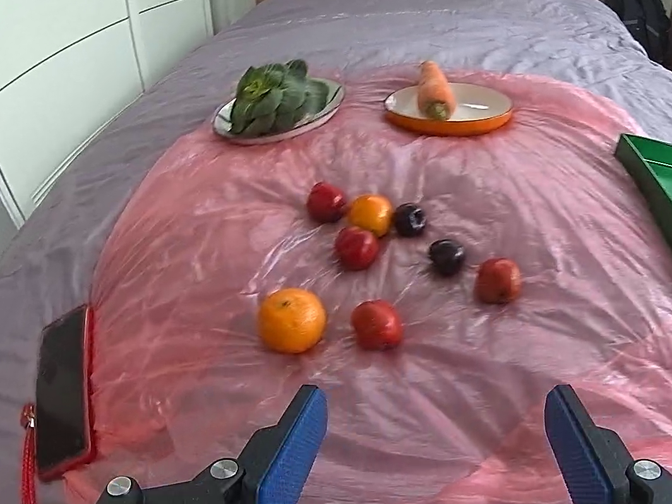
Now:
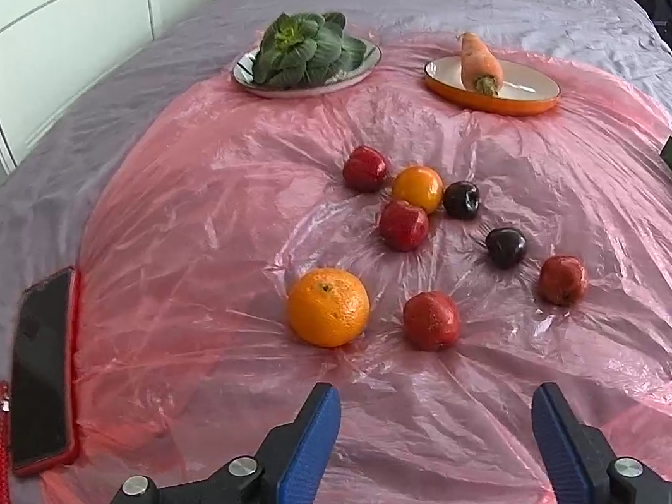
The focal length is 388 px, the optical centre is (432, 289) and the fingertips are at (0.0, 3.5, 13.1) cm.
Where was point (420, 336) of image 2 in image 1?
[364, 338]
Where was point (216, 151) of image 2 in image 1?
[199, 198]
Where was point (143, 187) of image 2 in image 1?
[139, 234]
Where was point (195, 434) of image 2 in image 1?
[187, 428]
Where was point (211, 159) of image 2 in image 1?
[195, 206]
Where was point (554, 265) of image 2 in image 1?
[487, 268]
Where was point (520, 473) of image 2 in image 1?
[451, 449]
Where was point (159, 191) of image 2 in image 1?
[153, 237]
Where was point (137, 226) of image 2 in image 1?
[137, 267]
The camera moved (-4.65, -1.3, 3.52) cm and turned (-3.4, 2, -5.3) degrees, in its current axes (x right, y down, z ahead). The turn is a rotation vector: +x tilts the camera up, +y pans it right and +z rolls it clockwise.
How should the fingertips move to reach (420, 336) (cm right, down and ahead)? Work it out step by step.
Same point in image 1: (364, 338)
Lens distortion: small
With the camera's turn undone = (364, 338) rotated by (3.4, -2, 5.3) degrees = (347, 308)
Disparity in x = 347 − 420 = -73 px
Pixels from centre = 347 − 432 = -85 px
Depth = (focal length × move right − pixels from centre × move ahead) / disparity = (388 × (-4.65) − (-85) × 3.52) / (-73) = (-1804.2 − (-299.2)) / (-73) = -1505 / (-73) = 20.6 cm
Right of the camera = (x − centre x) × depth / focal length = (420 − 432) × 20.6 / 388 = -0.6 cm
Down from the camera = (y − centre y) × depth / focal length = (336 − 289) × 20.6 / 388 = 2.5 cm
Offset = (right, down, depth) − fingertips = (-0.6, 2.5, 20.6) − (0.0, 3.5, 13.1) = (-0.6, -1.0, 7.5) cm
Between the fingers? no
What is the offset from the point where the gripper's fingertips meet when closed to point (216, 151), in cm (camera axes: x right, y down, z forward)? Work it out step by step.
Same point in image 1: (199, 198)
Lens distortion: too large to triangulate
Estimated depth ≈ 25.7 cm
Right of the camera ≈ -16.9 cm
Down from the camera ≈ -10.9 cm
Offset = (right, down, depth) − fingertips = (-16.9, -10.9, 25.7) − (0.0, 3.5, 13.1) = (-16.9, -14.4, 12.6) cm
Between the fingers? no
